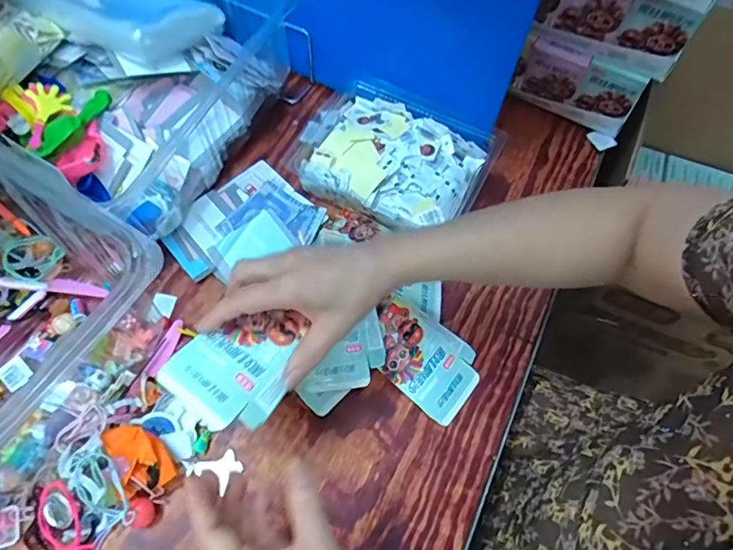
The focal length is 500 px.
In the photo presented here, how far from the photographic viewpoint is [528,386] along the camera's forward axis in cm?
55.1

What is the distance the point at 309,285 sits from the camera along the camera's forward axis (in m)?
0.371

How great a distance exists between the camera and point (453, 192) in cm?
56.6

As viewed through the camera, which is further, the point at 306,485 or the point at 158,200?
the point at 158,200

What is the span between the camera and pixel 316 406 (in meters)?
0.475

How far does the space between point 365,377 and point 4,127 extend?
0.465 metres

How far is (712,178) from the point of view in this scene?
0.965 m

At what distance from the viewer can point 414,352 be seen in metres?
0.490

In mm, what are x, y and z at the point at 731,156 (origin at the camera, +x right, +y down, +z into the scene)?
(672, -219, 915)

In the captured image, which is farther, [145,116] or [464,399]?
[145,116]

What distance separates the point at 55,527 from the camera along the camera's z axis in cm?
43.3

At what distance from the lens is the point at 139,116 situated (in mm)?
572

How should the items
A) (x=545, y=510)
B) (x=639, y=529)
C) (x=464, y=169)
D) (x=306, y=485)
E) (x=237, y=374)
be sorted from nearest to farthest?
(x=639, y=529) → (x=306, y=485) → (x=237, y=374) → (x=545, y=510) → (x=464, y=169)

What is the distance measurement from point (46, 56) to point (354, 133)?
356mm

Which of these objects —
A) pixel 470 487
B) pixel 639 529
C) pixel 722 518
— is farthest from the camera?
pixel 470 487

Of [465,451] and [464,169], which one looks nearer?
[465,451]

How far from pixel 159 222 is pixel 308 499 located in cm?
35.7

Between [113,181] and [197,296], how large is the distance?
154 mm

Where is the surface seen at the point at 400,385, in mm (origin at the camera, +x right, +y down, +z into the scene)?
(34, 109, 492)

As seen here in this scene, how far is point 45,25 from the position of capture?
561mm

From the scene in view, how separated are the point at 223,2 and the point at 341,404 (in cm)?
51.1

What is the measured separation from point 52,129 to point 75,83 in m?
0.098

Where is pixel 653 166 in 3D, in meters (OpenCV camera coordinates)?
(0.539, -0.204, 0.932)
